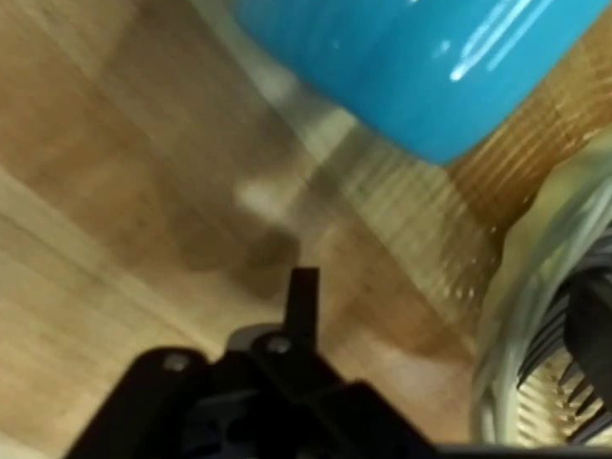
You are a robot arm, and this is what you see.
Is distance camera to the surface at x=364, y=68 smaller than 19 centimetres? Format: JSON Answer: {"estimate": true}
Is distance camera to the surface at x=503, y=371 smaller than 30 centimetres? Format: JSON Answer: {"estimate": true}
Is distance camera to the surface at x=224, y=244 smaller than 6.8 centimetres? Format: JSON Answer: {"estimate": false}
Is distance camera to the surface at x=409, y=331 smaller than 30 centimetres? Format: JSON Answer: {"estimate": true}
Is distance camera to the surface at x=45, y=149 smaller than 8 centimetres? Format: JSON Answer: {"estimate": false}
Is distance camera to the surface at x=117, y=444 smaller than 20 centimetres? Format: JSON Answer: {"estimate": true}
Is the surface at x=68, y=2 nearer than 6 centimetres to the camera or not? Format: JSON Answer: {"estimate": false}
